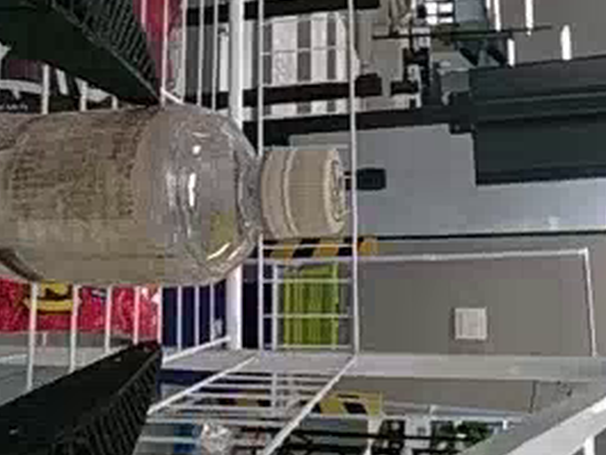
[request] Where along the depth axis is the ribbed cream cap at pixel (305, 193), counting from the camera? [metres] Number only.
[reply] 0.154
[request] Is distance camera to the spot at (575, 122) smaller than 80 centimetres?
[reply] No
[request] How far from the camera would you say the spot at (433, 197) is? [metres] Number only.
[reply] 2.038
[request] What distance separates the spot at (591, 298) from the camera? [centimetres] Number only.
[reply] 176.3
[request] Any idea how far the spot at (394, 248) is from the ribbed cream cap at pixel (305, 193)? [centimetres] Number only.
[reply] 196.5
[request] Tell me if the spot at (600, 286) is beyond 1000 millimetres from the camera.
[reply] Yes
